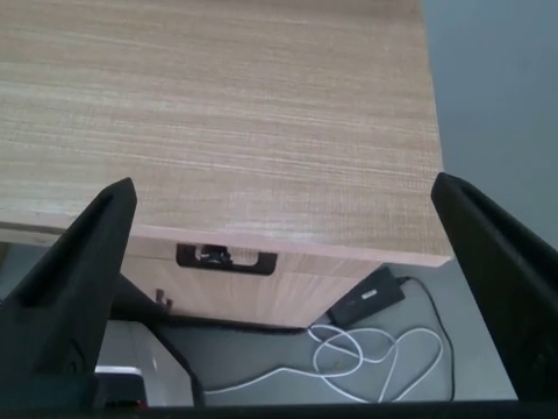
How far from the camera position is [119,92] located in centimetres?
37.2

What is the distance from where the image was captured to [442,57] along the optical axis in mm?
1508

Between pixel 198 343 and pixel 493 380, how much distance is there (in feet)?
2.46

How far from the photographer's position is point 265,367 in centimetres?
95.8

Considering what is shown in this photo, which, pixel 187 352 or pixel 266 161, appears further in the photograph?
pixel 187 352

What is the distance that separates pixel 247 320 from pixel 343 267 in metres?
0.50

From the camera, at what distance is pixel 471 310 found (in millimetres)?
1066

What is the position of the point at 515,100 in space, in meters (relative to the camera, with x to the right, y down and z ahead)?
(0.860, -0.397, 1.448)

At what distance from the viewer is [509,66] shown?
1.52 m

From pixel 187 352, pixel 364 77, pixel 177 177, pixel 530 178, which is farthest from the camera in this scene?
pixel 530 178

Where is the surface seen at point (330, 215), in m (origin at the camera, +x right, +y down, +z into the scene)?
(0.044, 0.006, 0.338)

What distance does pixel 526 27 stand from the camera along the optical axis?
1637mm

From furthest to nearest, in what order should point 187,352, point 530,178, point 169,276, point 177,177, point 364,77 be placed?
point 530,178 → point 187,352 → point 169,276 → point 364,77 → point 177,177

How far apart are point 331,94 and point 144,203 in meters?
0.22

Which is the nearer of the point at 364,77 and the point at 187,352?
the point at 364,77

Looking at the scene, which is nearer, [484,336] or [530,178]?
[484,336]

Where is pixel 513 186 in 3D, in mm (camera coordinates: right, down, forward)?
(752, -73, 1279)

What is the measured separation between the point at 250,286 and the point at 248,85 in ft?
0.97

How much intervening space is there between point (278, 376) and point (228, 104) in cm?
77.7

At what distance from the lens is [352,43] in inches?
17.16

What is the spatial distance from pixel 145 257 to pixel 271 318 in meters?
0.41

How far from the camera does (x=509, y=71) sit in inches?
59.52

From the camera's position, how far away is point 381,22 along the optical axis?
0.46 meters
